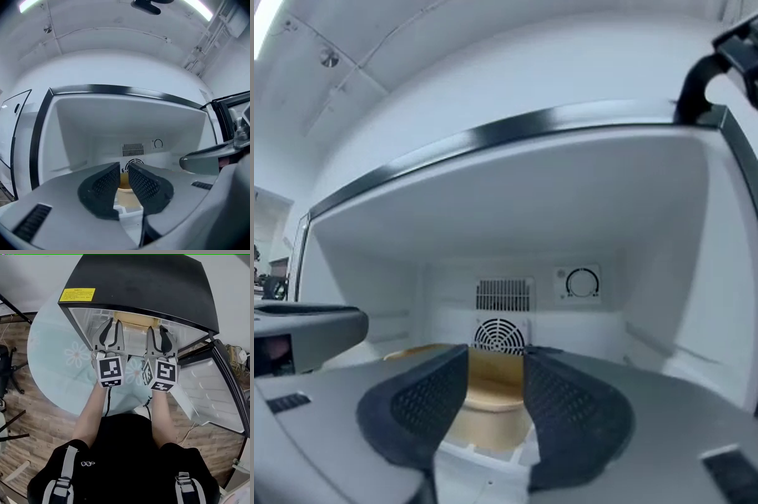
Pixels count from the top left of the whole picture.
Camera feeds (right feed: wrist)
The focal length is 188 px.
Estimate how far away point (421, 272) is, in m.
0.36
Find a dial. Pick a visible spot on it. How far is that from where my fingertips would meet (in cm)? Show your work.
Where the fingertips would meet: at (482, 342), depth ~ 10.7 cm
Dial: at (582, 284), depth ~ 25.2 cm
Ahead = object depth - fingertip depth = 25.2 - 10.7 = 14.5 cm
Right of the fingertips ~ 13.2 cm
Down from the fingertips ~ -1.0 cm
Straight-line distance = sqrt(ahead**2 + right**2 + down**2) = sqrt(14.5**2 + 13.2**2 + (-1.0)**2) = 19.6 cm
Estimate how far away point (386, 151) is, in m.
1.13
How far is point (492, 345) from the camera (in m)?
0.29
